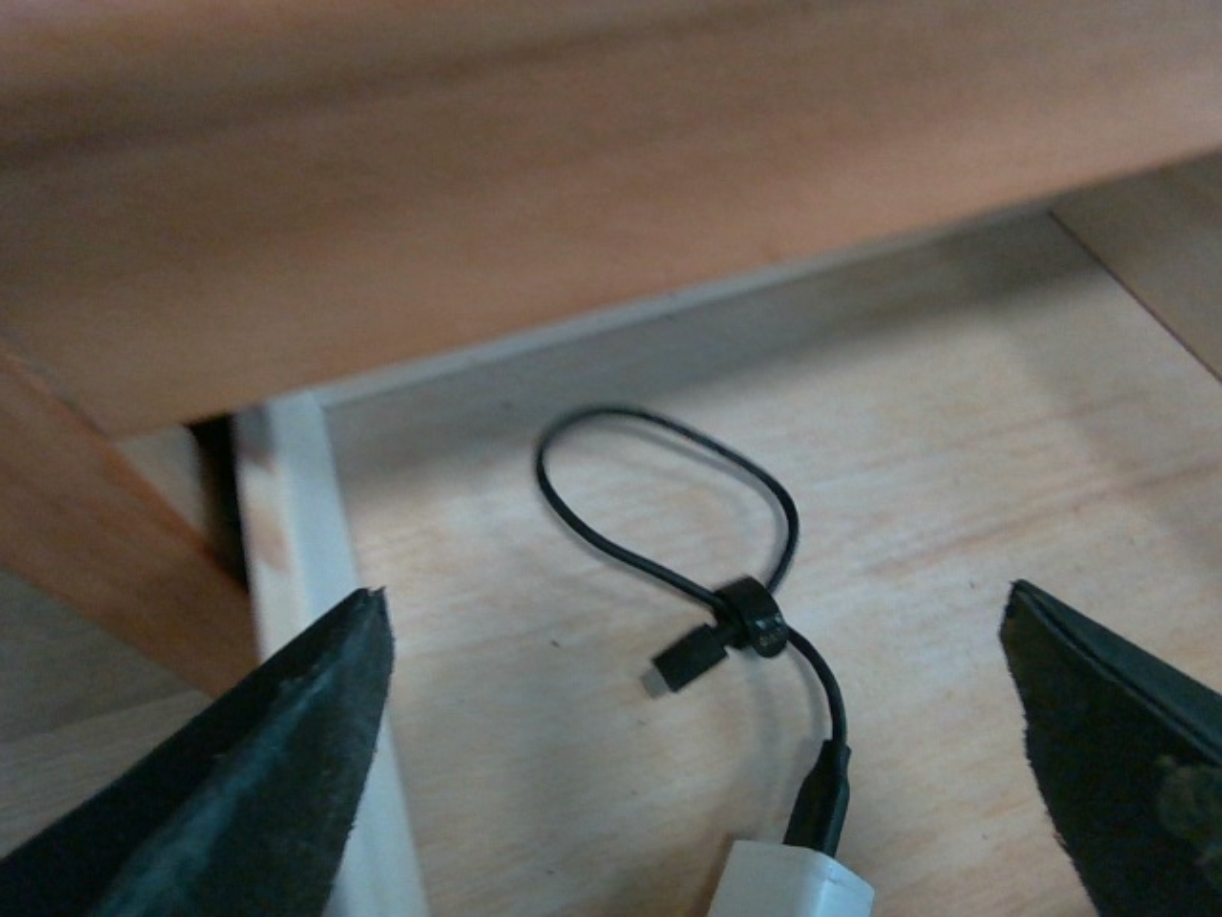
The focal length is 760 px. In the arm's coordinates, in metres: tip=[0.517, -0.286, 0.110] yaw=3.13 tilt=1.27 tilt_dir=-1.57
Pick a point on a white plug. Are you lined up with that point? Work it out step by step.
White plug: pixel (770, 879)
Going straight down, the gripper lands at: (639, 899)
Gap right in the picture: about 0.032 m
Gap up in the picture: about -0.001 m
Picture right, in the arm's axes = (cos(yaw), sin(yaw)) = (cos(3.13), sin(3.13)) = (-1.000, 0.012)
Picture up, in the arm's axes = (-sin(yaw), cos(yaw)) = (-0.012, -1.000)
Move = gap right * picture right + gap up * picture up = 0.032 * (-1.000, 0.012) + (-0.001) * (-0.012, -1.000) = (-0.032, 0.001) m
New position = tip + move = (0.517, -0.286) + (-0.032, 0.001) = (0.485, -0.285) m
Length of the move = sqrt((-0.032)^2 + 0.001^2) = 0.032 m
Lined up (within 0.02 m)? 0.032 >= 0.02, so no
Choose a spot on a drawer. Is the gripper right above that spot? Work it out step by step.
Drawer: pixel (978, 419)
Going straight down, the gripper lands at: (639, 899)
Gap right in the picture: about 0.133 m
Gap up in the picture: about 0.163 m
Picture right, in the arm's axes = (cos(yaw), sin(yaw)) = (cos(3.13), sin(3.13)) = (-1.000, 0.012)
Picture up, in the arm's axes = (-sin(yaw), cos(yaw)) = (-0.012, -1.000)
Move = gap right * picture right + gap up * picture up = 0.133 * (-1.000, 0.012) + 0.163 * (-0.012, -1.000) = (-0.135, -0.161) m
New position = tip + move = (0.517, -0.286) + (-0.135, -0.161) = (0.382, -0.447) m
Length of the move = sqrt((-0.135)^2 + (-0.161)^2) = 0.210 m
Lined up (within 0.02 m)? 0.210 >= 0.02, so no
